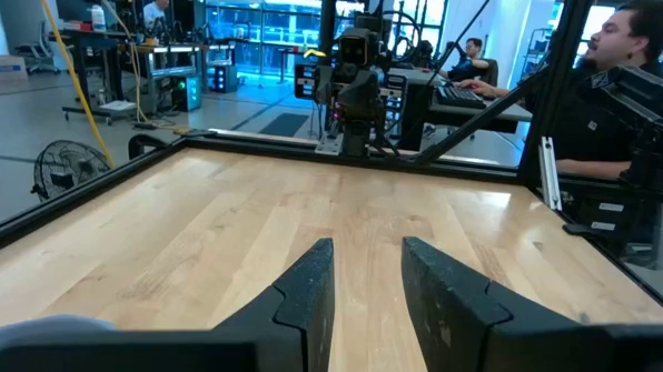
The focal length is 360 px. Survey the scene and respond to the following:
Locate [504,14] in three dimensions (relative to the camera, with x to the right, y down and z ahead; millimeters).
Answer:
(2077, -2056, 4278)

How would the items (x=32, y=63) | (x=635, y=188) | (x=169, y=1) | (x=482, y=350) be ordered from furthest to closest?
(x=32, y=63) > (x=169, y=1) > (x=635, y=188) > (x=482, y=350)

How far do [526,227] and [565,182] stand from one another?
0.259m

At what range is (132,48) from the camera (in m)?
3.926

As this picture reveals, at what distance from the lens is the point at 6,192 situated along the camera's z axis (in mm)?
2411

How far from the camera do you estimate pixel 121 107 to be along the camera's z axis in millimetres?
4152

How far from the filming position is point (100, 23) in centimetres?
389.1

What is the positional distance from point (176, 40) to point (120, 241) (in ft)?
14.957

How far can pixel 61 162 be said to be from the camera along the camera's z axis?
164.6cm

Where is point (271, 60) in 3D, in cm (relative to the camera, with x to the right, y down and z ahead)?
(-76.9, -162.8, 465.9)

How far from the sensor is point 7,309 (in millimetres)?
308

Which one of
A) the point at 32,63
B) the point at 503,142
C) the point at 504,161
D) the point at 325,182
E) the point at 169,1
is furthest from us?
the point at 32,63

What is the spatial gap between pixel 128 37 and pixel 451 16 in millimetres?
3641

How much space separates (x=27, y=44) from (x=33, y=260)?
6351 millimetres

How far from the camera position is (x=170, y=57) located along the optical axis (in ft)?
13.875

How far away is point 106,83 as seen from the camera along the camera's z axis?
4.218 meters

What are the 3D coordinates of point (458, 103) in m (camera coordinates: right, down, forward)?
(0.458, -0.296, 1.290)

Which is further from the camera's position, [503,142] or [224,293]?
[503,142]

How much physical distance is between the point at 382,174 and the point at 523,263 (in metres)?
0.329

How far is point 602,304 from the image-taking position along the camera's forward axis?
1.258 feet

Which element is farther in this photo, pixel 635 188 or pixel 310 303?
pixel 635 188

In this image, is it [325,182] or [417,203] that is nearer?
[417,203]

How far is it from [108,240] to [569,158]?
58.70 inches
